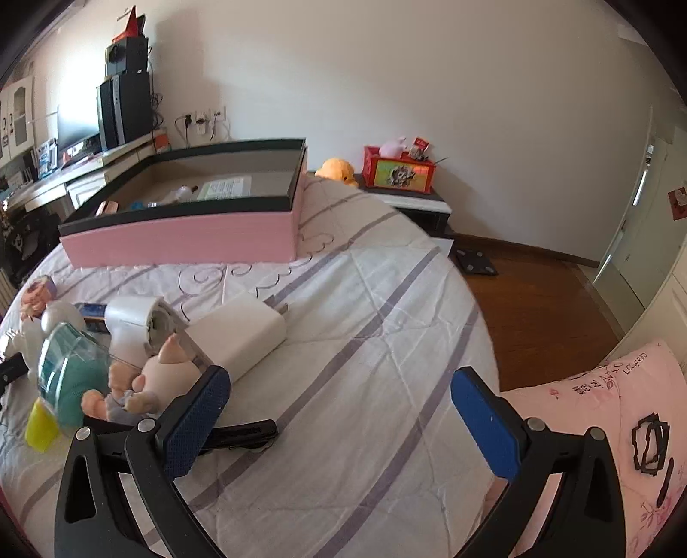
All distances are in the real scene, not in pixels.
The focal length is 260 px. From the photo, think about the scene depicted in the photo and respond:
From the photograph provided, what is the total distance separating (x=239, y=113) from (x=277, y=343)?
1381mm

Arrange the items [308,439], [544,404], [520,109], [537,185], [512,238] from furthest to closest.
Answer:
[512,238] > [537,185] > [520,109] > [544,404] > [308,439]

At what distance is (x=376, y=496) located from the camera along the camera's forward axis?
9.6 centimetres

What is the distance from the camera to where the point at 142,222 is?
17.7 cm

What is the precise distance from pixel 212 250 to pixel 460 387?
0.20 metres

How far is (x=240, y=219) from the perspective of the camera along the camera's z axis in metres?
0.19

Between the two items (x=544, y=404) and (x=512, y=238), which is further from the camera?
(x=512, y=238)

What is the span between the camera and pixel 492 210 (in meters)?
1.50

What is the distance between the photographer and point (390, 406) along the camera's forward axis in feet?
0.43

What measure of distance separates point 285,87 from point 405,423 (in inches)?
55.51

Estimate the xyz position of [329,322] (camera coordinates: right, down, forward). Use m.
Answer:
(-0.006, 0.019, 0.173)

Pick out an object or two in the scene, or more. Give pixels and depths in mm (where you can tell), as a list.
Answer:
- white charger (240, 330): 138 mm
- pink box (184, 231): 189 mm
- pink pillow (621, 404)
- pig figurine (159, 377): 96 mm
- black hair clip (240, 433): 108 mm

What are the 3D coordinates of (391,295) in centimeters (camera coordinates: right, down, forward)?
(4.0, 0.1, 19.5)

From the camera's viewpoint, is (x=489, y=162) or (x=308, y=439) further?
(x=489, y=162)

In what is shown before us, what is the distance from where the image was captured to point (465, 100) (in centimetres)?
103.1

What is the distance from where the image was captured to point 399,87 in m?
1.01

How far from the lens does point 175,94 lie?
88.8cm

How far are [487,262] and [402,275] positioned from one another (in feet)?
5.27
